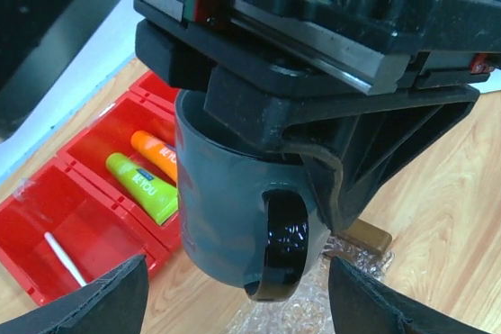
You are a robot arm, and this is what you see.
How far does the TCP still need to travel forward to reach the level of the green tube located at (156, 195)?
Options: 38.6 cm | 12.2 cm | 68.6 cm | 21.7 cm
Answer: 21.7 cm
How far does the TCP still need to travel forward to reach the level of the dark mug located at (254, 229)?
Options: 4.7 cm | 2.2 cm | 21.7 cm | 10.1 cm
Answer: 2.2 cm
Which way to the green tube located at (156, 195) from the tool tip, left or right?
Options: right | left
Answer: left
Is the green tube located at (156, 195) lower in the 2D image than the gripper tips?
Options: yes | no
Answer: no
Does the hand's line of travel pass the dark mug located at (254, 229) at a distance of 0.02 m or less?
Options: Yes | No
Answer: Yes
